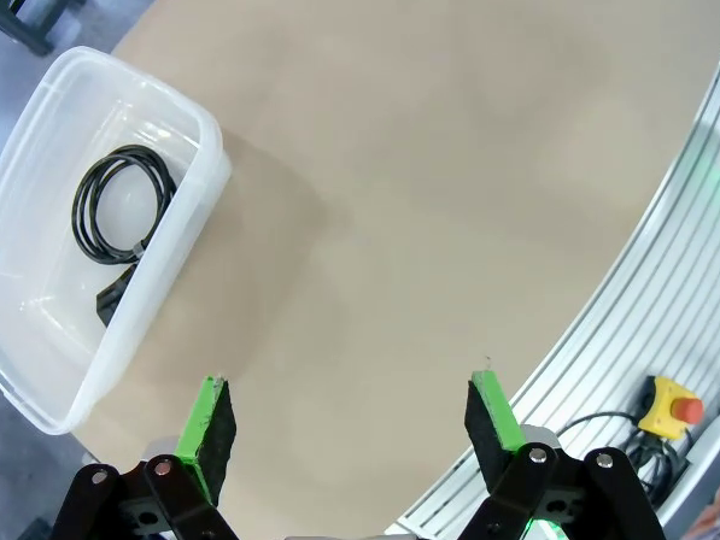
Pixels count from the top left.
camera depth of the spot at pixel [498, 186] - 16 inches.
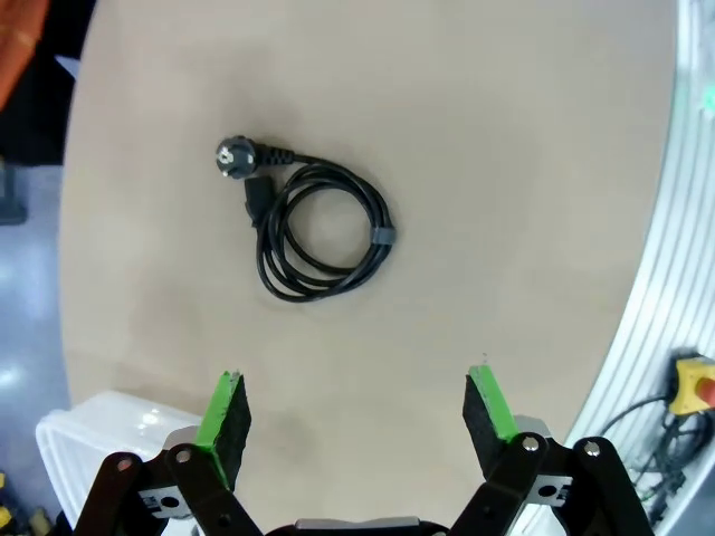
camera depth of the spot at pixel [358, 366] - 15 inches.
